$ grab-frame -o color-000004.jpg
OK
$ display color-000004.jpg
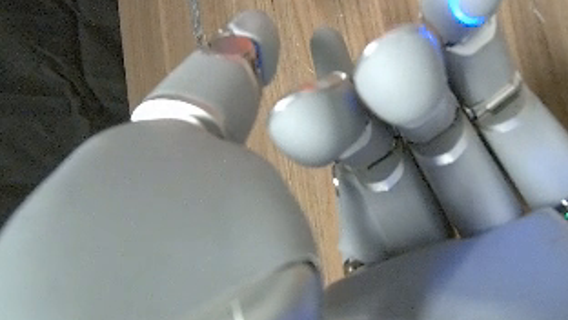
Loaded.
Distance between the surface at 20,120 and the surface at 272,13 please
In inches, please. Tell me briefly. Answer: I'd say 17.2 inches.
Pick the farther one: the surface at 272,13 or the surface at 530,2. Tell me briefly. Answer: the surface at 272,13
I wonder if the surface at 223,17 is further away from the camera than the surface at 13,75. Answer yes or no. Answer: No
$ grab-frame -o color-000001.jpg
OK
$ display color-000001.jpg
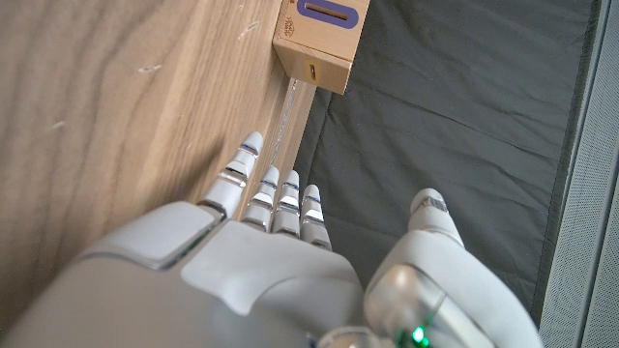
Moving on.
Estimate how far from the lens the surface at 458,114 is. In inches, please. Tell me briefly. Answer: Somewhere near 27.1 inches.
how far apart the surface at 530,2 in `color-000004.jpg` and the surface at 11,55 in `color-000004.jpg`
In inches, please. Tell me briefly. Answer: About 25.5 inches, straight-line.
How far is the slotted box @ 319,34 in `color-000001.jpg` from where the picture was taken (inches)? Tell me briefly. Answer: I'd say 9.1 inches.
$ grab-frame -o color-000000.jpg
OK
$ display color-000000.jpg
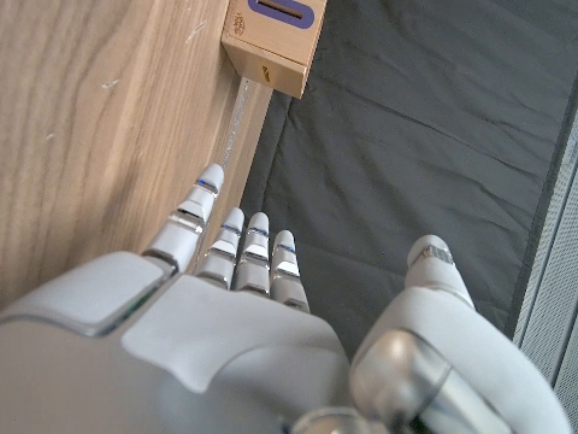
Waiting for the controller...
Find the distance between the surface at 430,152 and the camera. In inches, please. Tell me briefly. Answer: It's about 29.3 inches away.
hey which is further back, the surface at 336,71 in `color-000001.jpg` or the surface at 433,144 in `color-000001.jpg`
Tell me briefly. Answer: The surface at 433,144 in `color-000001.jpg` is further away.
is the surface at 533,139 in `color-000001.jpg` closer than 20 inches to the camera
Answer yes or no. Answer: No
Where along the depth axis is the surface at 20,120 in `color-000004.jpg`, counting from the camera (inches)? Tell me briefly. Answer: It's 24.0 inches away.
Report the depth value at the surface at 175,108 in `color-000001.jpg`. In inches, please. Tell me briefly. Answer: It's roughly 5.0 inches from the lens.
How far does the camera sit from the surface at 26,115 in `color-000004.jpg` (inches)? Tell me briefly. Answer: Its depth is about 24.1 inches.
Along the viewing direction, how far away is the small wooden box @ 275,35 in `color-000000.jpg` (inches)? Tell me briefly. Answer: 10.7 inches.
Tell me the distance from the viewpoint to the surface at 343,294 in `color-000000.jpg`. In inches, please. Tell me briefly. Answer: The depth is 28.0 inches.
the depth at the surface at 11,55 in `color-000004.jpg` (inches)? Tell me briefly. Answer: The surface at 11,55 in `color-000004.jpg` sits about 24.3 inches away.
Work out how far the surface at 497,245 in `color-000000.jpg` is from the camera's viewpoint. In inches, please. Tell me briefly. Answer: I'd say 30.0 inches.
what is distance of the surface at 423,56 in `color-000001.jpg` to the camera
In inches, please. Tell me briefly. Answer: I'd say 27.4 inches.
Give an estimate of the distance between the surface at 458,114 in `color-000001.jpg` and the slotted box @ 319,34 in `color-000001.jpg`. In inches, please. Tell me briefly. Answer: Best guess: 25.6 inches.
